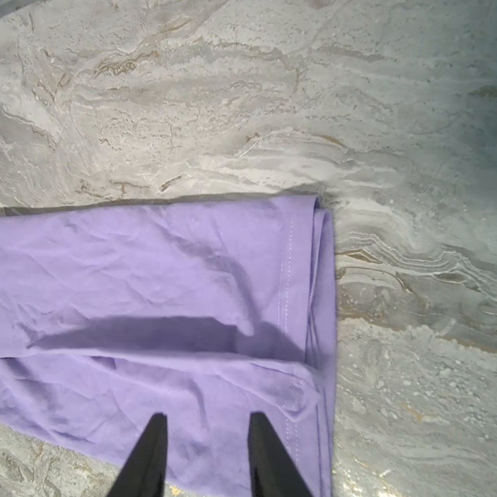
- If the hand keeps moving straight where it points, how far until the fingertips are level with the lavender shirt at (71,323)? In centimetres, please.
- Roughly 18.3 centimetres
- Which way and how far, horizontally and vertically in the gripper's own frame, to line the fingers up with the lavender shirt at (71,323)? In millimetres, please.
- 145 millimetres to the left, 102 millimetres down
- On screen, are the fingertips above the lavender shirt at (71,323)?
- No
